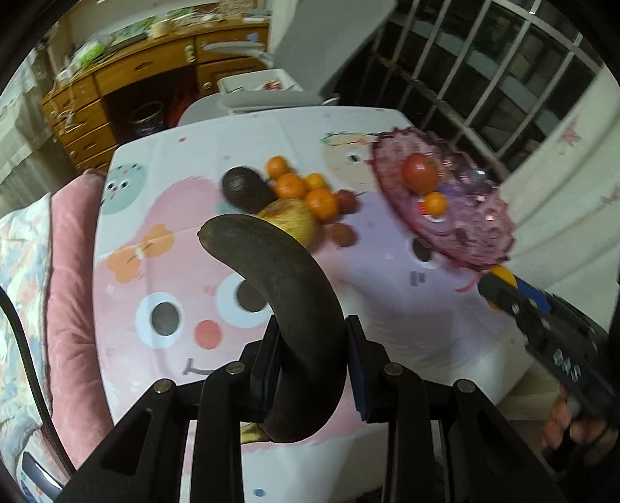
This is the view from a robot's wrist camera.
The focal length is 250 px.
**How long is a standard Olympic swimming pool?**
50 meters

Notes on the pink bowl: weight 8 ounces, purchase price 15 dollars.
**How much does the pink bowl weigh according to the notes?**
The pink bowl weighs 8 ounces.

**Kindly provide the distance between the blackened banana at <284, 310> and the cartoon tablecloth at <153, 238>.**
0.276 metres

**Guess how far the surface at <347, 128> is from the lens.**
0.445 metres

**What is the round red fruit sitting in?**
A pink, scalloped bowl

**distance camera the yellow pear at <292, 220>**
0.258 metres

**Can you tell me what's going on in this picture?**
A black gripper holds a dark, curved banana-like item above a table with a cartoon-patterned cloth, where assorted fruit and a pink bowl are set out.

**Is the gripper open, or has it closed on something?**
Closed on something

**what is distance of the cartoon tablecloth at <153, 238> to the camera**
0.284 metres

